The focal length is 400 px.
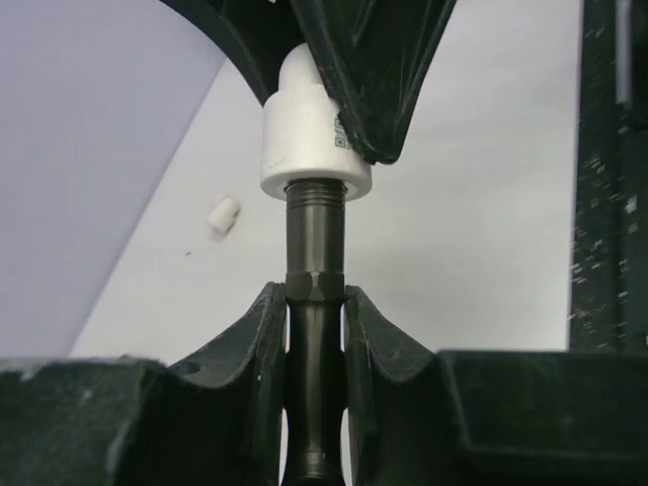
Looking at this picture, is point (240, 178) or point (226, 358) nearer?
point (226, 358)

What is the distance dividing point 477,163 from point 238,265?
0.341m

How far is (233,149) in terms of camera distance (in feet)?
2.333

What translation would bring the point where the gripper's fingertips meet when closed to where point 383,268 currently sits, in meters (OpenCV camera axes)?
(0.070, 0.009, 0.305)

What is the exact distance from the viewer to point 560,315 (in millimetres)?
351

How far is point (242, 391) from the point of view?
0.065 m

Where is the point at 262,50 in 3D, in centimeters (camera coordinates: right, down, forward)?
(-2.5, -7.9, 15.9)

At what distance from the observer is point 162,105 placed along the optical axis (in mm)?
784

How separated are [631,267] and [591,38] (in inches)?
12.23

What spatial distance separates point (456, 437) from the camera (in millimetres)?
36

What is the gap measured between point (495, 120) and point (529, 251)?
0.182m

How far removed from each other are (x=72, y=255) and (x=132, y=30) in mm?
421

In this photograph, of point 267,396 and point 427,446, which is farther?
point 267,396

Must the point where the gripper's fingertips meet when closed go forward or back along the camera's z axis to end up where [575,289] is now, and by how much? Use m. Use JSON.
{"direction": "forward", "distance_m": 0.208}

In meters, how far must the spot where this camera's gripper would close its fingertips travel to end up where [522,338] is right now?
0.283

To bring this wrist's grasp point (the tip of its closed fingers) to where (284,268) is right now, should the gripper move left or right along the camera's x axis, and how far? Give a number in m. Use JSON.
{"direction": "left", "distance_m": 0.050}

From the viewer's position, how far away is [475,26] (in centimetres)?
57.6

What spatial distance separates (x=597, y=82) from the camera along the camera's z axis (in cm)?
44.8

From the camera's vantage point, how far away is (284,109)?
13.1cm

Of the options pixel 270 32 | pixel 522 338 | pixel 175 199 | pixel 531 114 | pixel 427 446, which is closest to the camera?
pixel 427 446

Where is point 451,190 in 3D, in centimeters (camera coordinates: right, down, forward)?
(14.7, -6.3, 46.3)

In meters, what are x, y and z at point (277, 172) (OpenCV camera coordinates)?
(-0.015, -0.024, 0.130)

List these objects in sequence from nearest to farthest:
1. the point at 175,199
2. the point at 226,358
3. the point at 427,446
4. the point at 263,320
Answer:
the point at 427,446
the point at 226,358
the point at 263,320
the point at 175,199

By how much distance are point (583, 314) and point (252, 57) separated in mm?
344

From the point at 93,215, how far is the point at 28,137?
0.490ft

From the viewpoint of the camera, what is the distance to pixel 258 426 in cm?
8.0
